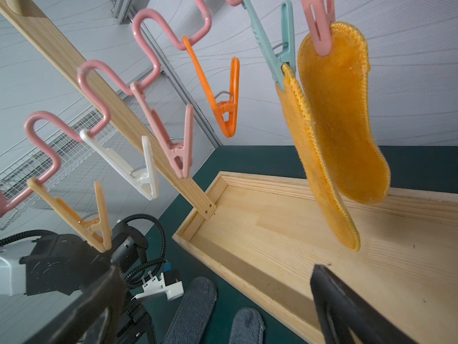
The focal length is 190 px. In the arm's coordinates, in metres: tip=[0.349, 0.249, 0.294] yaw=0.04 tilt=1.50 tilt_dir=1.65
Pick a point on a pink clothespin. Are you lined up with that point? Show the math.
Pink clothespin: at (318, 24)
Going straight down, the gripper lands: below the image
Gap right in the image ≈ 0.119 m
Gap up in the image ≈ 0.127 m
Image right, in the arm's axes = (cos(yaw), sin(yaw)) = (cos(0.04), sin(0.04)) = (0.999, 0.040)
Image up, in the arm's axes = (-sin(yaw), cos(yaw)) = (-0.040, 0.999)
Move = gap right × image right + gap up × image up = 0.119 × (0.999, 0.040) + 0.127 × (-0.040, 0.999) = (0.114, 0.132) m
New position = tip + move = (0.349, 0.249) + (0.114, 0.132) = (0.463, 0.381) m
Distance to move = √(0.114² + 0.132²) = 0.174 m
Lined up (within 0.02 m)? 0.174 ≥ 0.02, so no
